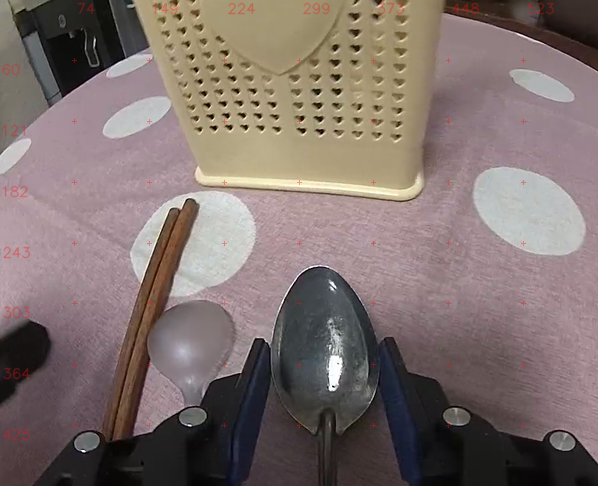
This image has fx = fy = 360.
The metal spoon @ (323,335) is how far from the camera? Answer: 4.5 in
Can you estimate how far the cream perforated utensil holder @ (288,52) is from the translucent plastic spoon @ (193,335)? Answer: 5.0 in
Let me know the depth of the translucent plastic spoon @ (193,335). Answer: 5.8 in
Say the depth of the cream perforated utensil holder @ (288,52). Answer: 5.4 in
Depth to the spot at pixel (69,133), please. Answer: 12.2 in
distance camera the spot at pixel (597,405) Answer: 3.9 in
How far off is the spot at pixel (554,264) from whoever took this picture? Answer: 5.8 in
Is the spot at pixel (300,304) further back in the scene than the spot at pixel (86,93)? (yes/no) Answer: no
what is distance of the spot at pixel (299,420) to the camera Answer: 4.3 in
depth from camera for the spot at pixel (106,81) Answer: 15.6 in
